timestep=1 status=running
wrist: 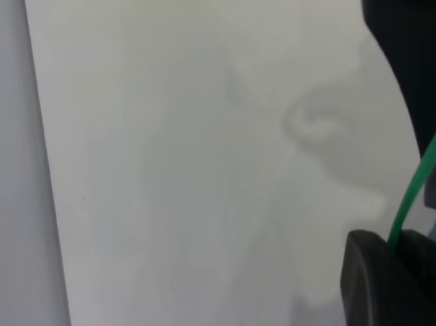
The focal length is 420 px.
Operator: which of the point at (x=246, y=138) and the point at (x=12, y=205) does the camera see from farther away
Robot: The point at (x=12, y=205)
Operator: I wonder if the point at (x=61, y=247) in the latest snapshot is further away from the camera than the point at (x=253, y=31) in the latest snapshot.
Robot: Yes
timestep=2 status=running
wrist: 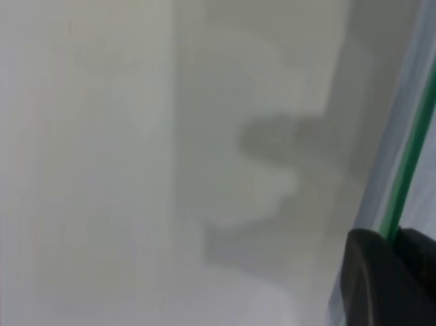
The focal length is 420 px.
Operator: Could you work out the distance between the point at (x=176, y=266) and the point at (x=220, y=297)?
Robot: Roughly 1.4 inches
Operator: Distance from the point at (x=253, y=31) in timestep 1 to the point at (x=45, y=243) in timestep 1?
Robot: Roughly 10.9 inches
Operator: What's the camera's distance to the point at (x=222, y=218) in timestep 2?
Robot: Roughly 10.6 inches
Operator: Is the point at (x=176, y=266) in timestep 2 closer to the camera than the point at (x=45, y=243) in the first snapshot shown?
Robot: Yes
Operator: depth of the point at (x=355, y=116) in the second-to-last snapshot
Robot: Roughly 10.2 inches
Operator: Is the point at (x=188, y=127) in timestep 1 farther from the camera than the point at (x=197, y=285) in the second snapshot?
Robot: Yes
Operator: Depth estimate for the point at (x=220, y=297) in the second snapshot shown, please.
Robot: Roughly 10.8 inches
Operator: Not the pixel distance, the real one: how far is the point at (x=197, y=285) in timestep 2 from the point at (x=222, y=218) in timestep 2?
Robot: Roughly 1.9 inches
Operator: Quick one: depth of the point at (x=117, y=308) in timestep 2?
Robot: Roughly 11.3 inches
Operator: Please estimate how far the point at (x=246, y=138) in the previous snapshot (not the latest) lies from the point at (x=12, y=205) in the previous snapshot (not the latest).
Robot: Roughly 10.3 inches
